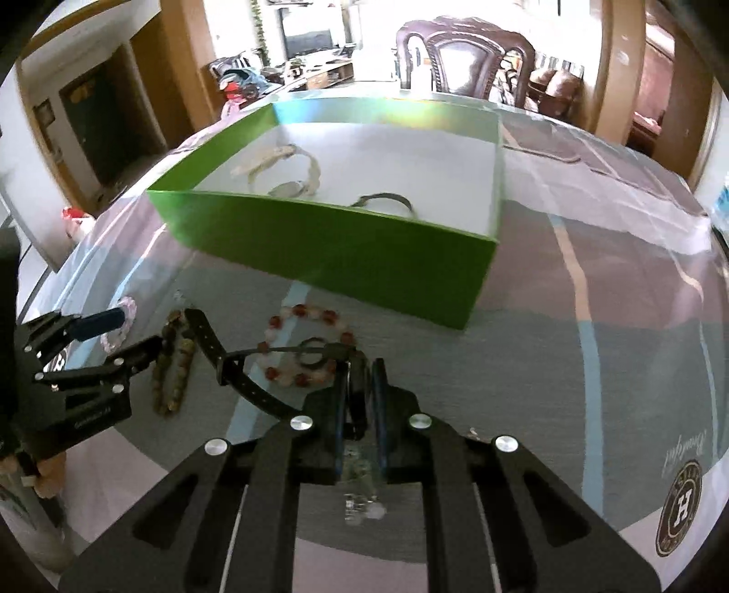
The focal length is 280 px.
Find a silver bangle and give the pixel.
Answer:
(387, 201)

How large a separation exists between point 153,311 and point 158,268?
0.055 meters

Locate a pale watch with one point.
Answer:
(292, 169)

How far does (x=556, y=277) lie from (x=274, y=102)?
1.203 feet

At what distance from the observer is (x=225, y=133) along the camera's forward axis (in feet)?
0.806

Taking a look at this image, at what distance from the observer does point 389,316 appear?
17.3cm

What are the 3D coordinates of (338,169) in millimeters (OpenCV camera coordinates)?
(-23, -135, 276)

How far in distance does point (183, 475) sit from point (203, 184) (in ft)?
0.928

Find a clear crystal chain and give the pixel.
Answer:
(365, 502)

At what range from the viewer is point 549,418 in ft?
0.402

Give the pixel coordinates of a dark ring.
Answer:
(315, 354)

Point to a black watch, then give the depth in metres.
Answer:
(255, 388), 0.128 metres

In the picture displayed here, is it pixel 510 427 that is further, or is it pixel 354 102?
pixel 354 102

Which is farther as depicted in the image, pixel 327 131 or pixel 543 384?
pixel 327 131

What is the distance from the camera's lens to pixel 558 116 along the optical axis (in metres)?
1.523

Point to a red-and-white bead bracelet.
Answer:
(315, 315)

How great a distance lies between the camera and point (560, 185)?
252 millimetres

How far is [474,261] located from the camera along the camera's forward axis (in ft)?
0.377

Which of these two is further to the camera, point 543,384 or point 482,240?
point 543,384

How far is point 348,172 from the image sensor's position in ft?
0.889

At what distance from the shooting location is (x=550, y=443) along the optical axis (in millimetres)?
114

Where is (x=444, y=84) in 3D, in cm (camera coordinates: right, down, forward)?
(27.2, -68.4, 68.2)

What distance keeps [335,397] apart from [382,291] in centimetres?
8.6
